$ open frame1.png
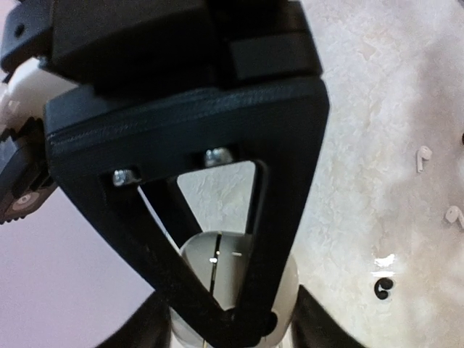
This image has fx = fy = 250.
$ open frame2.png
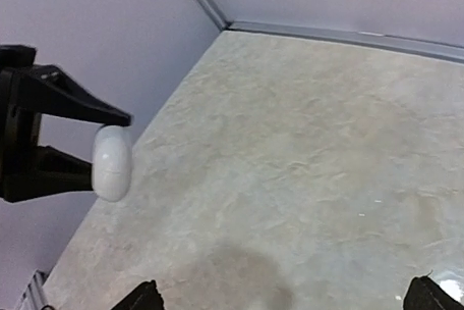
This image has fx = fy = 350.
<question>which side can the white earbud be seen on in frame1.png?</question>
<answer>right</answer>
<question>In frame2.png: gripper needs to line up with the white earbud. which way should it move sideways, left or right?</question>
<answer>left</answer>
